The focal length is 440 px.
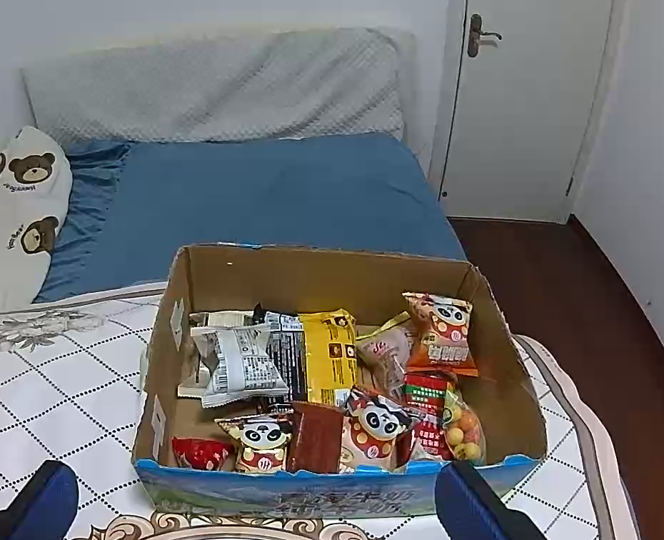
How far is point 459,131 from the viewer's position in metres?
1.939

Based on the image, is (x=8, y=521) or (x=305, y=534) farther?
(x=305, y=534)

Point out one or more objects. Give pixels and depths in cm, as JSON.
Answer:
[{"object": "quilted bedcover", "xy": [23, 423], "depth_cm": 35.2}]

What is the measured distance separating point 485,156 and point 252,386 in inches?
77.64

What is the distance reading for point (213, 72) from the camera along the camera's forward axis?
5.068 feet

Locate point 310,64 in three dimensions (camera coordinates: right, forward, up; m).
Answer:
(-0.053, 1.590, 0.809)

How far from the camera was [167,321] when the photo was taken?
0.398m

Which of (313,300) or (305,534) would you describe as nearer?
(305,534)

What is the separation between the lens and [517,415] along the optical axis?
1.265ft

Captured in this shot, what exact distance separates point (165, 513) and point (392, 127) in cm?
172.1

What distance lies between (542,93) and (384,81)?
0.827 meters

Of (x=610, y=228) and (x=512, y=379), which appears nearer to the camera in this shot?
(x=512, y=379)

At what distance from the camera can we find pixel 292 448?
0.351m

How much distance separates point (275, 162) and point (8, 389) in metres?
1.293

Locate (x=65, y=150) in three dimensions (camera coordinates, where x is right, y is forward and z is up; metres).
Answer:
(-1.084, 1.550, 0.548)

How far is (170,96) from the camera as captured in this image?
5.122 feet

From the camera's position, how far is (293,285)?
498 millimetres

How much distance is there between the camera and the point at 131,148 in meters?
1.585
